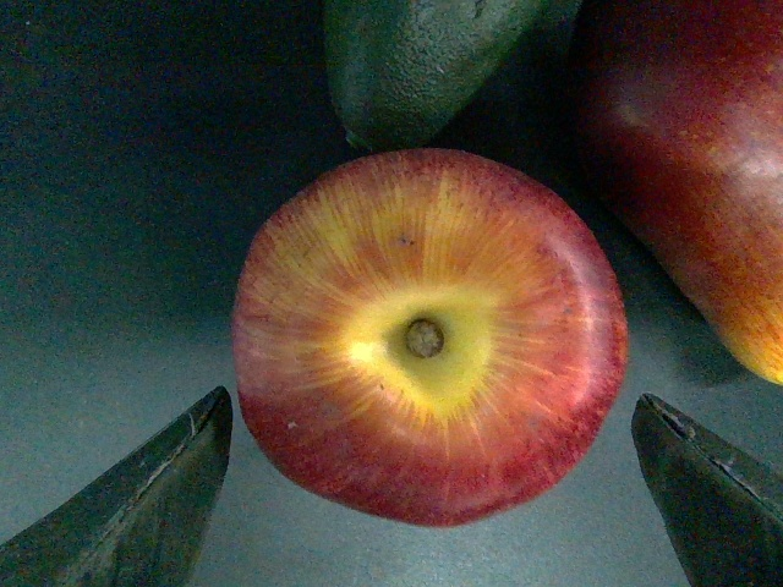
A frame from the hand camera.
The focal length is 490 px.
Q1. Would a gripper entering from the right border of the photo reach the elongated red fruit at pixel 697,160 sooner than one entering from the left border?
A1. Yes

Q2. When swapping the elongated red fruit at pixel 697,160 and the round red apple, which object travels toward the right of the frame: the elongated red fruit at pixel 697,160 or the round red apple?
A2. The round red apple

